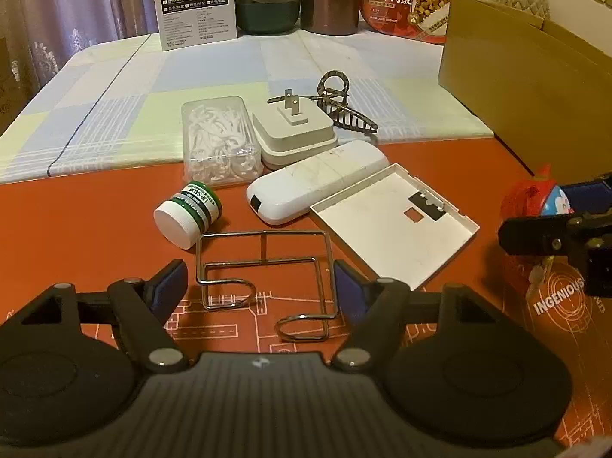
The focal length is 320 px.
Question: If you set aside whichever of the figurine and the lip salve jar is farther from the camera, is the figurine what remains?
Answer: yes

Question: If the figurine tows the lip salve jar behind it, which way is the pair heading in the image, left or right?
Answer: right

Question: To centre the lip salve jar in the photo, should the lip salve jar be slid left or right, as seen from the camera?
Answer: right

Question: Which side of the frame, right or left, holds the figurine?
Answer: right

